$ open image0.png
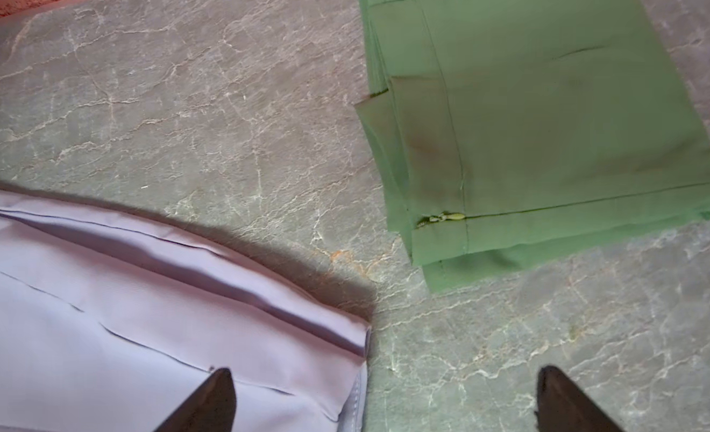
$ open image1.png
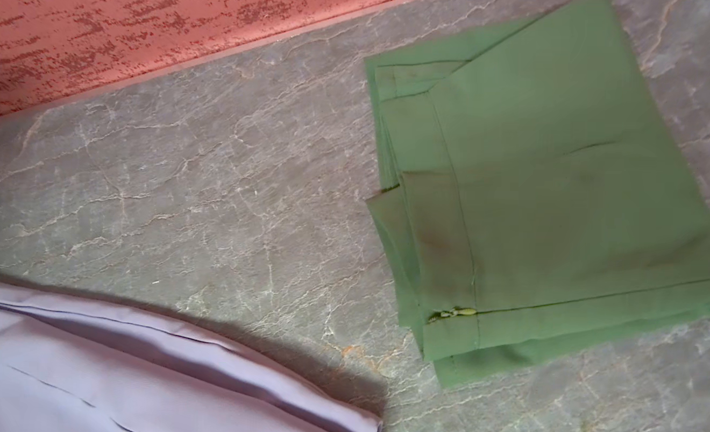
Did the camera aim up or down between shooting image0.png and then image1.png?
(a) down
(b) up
b
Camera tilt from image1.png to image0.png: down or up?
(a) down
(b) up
a
